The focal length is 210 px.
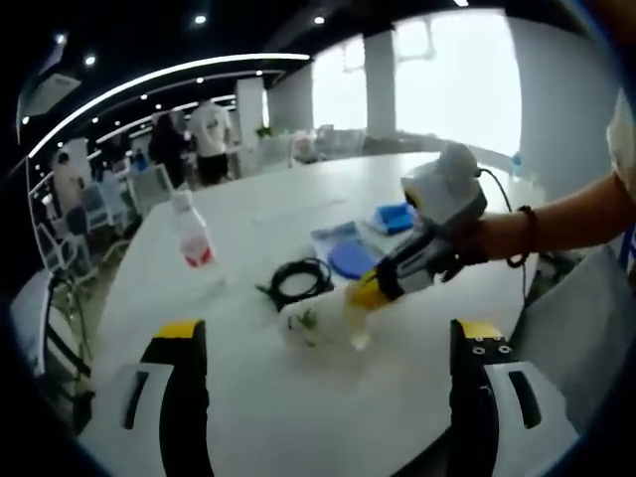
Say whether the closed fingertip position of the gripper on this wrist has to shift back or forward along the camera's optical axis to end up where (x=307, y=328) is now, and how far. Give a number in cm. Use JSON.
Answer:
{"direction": "forward", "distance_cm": 8.1}

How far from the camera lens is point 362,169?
104.6 cm

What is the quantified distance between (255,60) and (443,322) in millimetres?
5573

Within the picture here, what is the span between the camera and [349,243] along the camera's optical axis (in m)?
0.416

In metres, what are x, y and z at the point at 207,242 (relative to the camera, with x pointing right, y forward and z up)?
(-0.179, 0.282, -0.015)

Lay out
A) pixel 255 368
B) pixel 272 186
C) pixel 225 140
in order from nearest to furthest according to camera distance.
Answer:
pixel 255 368 → pixel 272 186 → pixel 225 140

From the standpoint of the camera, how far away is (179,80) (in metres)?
2.940

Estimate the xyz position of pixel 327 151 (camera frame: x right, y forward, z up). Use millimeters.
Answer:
(21, 2918, 1185)

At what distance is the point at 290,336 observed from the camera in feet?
0.686

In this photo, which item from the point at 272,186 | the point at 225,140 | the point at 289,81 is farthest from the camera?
the point at 289,81

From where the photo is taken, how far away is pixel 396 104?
241.4 centimetres

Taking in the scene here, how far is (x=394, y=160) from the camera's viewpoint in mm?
1297

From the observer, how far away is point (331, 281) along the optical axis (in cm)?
31.3

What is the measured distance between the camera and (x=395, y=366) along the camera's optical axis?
7.87 inches

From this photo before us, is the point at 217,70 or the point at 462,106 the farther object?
the point at 217,70

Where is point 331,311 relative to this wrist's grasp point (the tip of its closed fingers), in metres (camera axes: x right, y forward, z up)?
(0.008, 0.082, -0.030)

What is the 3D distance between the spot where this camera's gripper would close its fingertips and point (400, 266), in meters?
0.109

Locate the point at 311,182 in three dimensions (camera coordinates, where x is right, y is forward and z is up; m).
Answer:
(-0.060, 0.862, 0.211)

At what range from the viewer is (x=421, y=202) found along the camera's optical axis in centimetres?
17.8

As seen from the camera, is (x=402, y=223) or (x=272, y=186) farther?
(x=272, y=186)

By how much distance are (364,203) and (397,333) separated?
448 mm

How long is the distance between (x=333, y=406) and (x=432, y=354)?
134 mm

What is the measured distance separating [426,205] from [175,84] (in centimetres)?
562.3

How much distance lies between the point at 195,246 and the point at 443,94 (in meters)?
2.693

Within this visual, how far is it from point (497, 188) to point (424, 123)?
179.6 cm

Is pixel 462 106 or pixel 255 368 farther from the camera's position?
pixel 462 106

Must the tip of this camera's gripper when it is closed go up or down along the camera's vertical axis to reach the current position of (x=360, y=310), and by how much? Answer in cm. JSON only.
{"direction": "down", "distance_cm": 3.3}
